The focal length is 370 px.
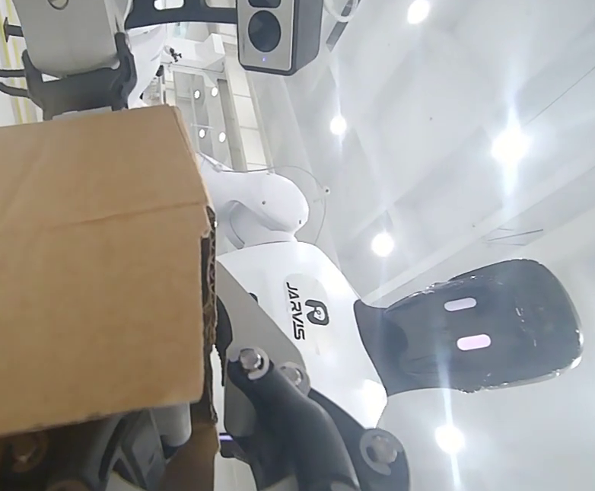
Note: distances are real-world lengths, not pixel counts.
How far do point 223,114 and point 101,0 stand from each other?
21.941 feet

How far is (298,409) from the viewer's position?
78 mm

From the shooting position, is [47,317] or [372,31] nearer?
[47,317]

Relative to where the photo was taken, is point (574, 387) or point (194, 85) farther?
point (194, 85)

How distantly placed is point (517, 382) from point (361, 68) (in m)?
5.21

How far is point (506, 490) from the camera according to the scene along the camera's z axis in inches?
133.51

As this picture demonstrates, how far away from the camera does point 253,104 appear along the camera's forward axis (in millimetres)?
6397

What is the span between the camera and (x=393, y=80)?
4.81m

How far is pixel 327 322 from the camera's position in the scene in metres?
0.44

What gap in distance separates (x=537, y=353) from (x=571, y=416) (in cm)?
341.0

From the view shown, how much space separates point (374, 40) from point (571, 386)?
419.2 centimetres

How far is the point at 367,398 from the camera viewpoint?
471 mm

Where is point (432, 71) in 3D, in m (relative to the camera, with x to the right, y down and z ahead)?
(1.452, -1.896, 4.470)

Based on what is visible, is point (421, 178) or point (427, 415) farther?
point (421, 178)

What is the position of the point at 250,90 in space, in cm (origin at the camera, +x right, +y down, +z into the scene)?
(-80.7, -270.8, 648.9)

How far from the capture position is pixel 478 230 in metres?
4.17

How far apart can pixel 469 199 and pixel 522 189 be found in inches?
18.25

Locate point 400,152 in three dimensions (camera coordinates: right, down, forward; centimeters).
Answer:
(119.0, -109.3, 475.6)

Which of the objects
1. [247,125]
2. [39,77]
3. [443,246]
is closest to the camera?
[39,77]

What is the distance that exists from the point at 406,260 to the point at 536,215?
127.6 centimetres

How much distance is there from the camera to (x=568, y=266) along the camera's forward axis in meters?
3.53

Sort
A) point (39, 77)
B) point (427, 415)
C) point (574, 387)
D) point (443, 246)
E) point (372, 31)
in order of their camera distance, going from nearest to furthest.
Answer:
1. point (39, 77)
2. point (574, 387)
3. point (427, 415)
4. point (443, 246)
5. point (372, 31)

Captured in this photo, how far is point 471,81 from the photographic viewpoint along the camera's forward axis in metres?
4.18
